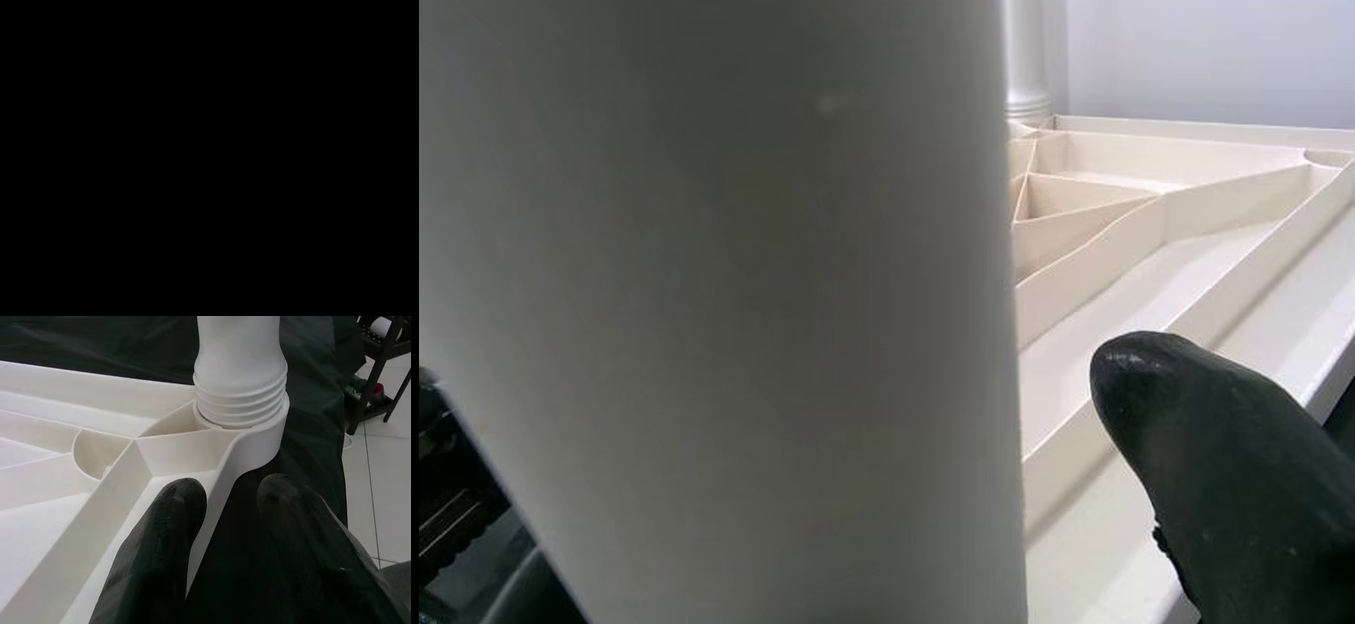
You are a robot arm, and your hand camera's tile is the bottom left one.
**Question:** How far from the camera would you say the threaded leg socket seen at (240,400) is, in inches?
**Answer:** 5.5

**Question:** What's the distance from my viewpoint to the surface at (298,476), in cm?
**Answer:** 16.2

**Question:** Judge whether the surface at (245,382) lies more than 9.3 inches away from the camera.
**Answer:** no

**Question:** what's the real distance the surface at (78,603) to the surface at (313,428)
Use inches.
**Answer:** 7.1

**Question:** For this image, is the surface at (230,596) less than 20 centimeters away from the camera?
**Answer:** yes

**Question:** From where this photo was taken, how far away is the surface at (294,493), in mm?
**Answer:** 77

